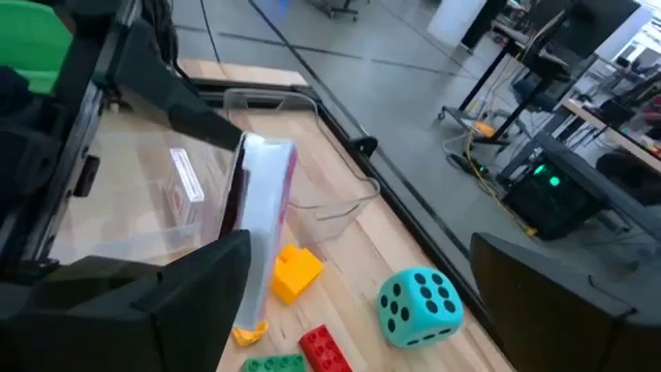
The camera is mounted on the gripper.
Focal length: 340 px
how far sideways is the orange brick at x=296, y=269 from the tool tip
Answer: Roughly 5.4 centimetres to the left.
In the approach direction, what's the distance between the fingertips and the orange brick at x=296, y=269?
Answer: It's 27.3 centimetres.
Is it an upward or downward move in the gripper's image to point at the orange brick at x=296, y=269?
Answer: It's down.
